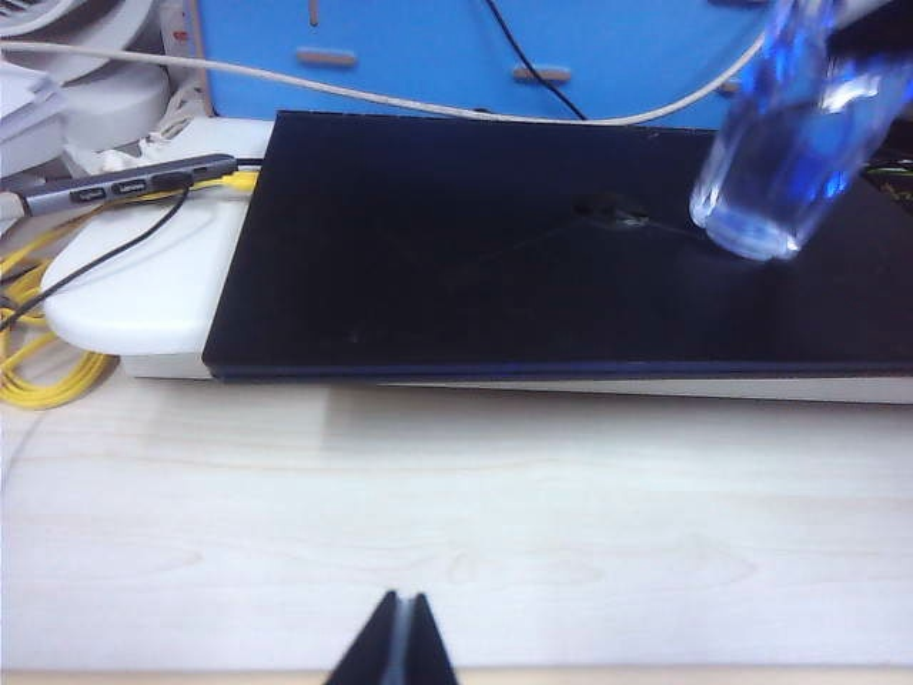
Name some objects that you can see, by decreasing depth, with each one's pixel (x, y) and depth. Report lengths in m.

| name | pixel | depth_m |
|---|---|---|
| white cable | [186, 104] | 0.510 |
| blue plastic board | [619, 57] | 0.470 |
| yellow cable | [14, 390] | 0.323 |
| white cable | [12, 209] | 0.314 |
| black flat panel | [371, 247] | 0.293 |

